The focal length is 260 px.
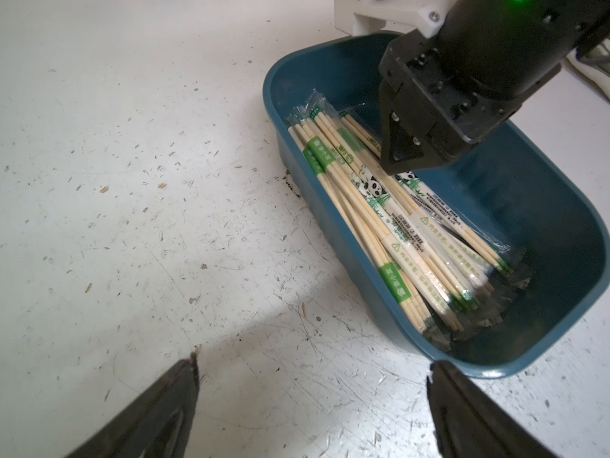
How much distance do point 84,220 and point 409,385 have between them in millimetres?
270

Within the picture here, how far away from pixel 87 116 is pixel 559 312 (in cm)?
39.7

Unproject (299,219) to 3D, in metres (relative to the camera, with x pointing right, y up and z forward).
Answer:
(-0.005, 0.008, 0.220)

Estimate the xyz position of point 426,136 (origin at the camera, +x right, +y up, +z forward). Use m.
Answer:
(0.069, 0.049, 0.143)

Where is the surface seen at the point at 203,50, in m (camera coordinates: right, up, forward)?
(-0.117, 0.194, 0.301)

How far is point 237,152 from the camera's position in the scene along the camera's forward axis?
9.61 inches

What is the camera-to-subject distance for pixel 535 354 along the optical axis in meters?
0.13

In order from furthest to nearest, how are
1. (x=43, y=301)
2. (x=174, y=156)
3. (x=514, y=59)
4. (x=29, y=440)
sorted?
(x=174, y=156)
(x=43, y=301)
(x=29, y=440)
(x=514, y=59)

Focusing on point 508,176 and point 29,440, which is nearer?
point 29,440

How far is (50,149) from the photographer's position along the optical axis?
233 mm

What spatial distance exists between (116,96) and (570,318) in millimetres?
395

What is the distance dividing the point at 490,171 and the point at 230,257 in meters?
0.23

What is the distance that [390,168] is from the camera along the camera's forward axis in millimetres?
207

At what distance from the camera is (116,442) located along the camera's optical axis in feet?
0.20

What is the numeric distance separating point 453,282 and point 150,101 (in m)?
0.32

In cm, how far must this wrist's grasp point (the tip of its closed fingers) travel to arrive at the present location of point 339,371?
9.2

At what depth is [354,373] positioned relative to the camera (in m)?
0.17

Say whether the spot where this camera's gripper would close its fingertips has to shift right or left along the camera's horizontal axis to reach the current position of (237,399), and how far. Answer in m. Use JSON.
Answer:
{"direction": "left", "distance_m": 0.047}

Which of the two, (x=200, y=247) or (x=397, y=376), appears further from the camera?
(x=200, y=247)

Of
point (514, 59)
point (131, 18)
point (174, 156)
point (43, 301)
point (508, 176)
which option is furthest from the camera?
point (131, 18)

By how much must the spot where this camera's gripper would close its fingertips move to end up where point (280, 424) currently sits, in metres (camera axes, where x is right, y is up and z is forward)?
(-0.019, -0.065, 0.066)

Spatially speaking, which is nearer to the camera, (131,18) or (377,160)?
(377,160)

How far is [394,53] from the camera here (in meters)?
0.13

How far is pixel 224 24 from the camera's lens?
0.33 m

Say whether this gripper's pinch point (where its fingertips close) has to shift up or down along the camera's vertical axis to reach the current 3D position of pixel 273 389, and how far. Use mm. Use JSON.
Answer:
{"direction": "down", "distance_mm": 48}

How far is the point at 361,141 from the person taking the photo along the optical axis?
0.775ft

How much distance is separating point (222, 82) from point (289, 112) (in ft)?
0.32
